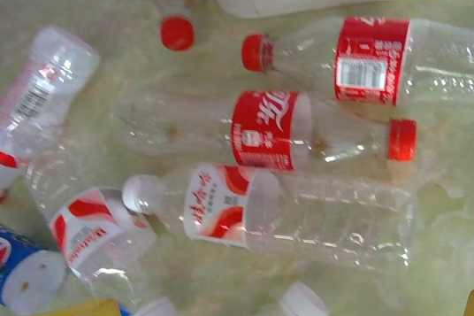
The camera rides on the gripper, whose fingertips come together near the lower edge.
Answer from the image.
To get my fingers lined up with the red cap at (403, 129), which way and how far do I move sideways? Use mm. Roughly 79 mm to the right.
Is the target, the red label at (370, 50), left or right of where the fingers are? right
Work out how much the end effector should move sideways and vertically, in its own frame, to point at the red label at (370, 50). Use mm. Go 55 mm to the right and 53 mm up.
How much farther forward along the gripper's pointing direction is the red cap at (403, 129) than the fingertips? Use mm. Approx. 157 mm.
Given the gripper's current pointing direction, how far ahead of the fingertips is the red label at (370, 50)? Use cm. Something like 17.8 cm.
